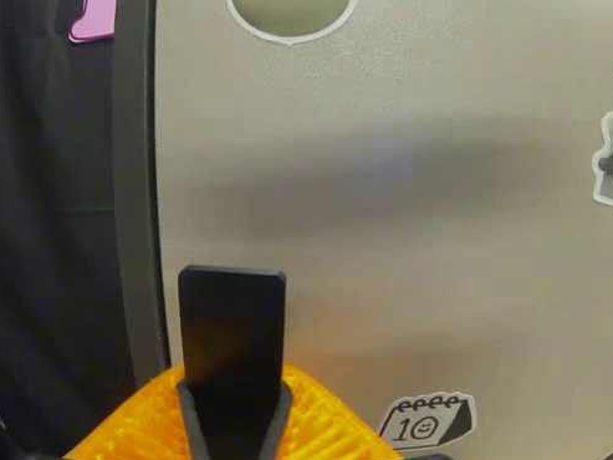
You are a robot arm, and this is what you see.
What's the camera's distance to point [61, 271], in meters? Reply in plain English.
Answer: The camera sees point [61, 271] at a depth of 0.620 meters.
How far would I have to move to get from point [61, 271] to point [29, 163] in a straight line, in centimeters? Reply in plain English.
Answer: Taking depth into account, point [61, 271] and point [29, 163] are 23.5 centimeters apart.
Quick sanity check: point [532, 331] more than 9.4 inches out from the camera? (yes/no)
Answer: No
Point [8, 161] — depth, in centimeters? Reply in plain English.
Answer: The depth of point [8, 161] is 57.0 centimeters.
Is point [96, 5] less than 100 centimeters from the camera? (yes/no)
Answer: Yes
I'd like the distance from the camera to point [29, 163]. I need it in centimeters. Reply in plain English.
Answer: Measured from the camera, point [29, 163] is 57.5 centimeters away.
